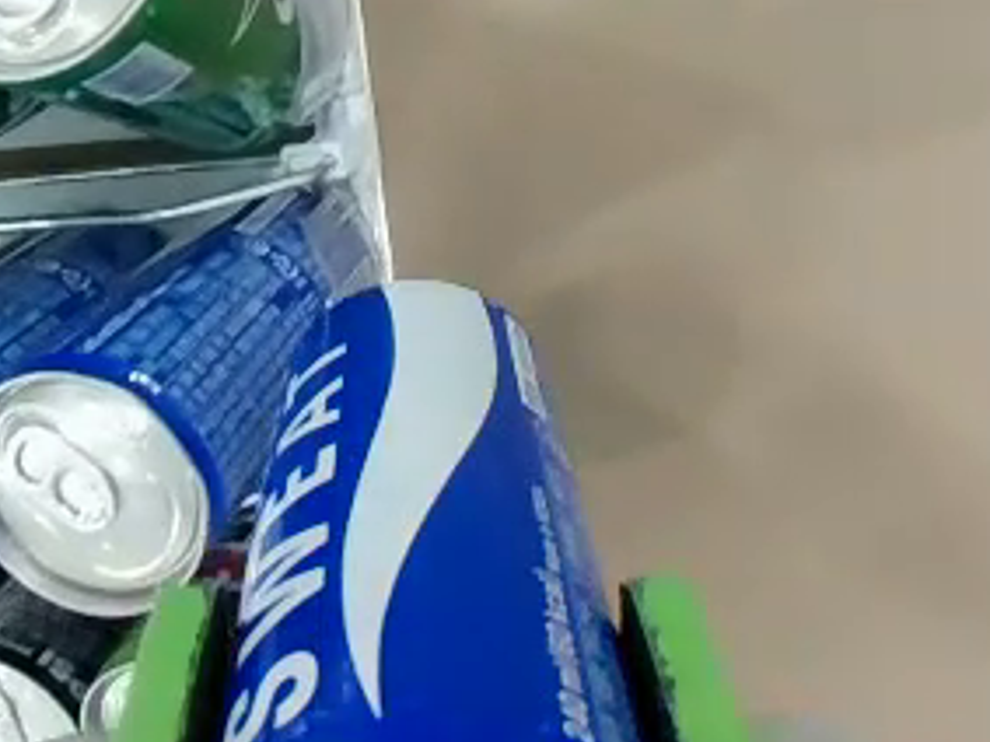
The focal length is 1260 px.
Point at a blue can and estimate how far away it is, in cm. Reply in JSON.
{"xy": [421, 666], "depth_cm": 11.7}
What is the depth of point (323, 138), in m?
0.338
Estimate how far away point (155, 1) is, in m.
0.197
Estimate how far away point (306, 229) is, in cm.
31.4
